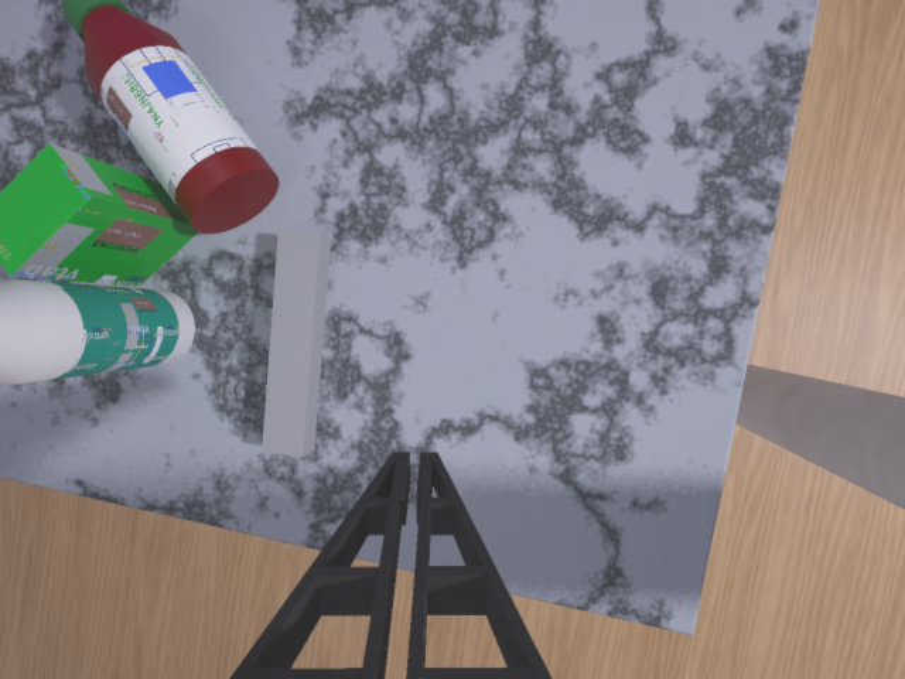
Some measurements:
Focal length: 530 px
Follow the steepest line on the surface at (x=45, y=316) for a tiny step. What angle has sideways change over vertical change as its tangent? 18°
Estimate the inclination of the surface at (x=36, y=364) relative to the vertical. 19°
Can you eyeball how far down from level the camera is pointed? 82°
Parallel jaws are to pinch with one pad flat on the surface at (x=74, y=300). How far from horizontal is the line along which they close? 0°
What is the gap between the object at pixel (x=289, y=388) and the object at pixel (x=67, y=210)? 2.1 in
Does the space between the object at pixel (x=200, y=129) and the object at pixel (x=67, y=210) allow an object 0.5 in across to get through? No
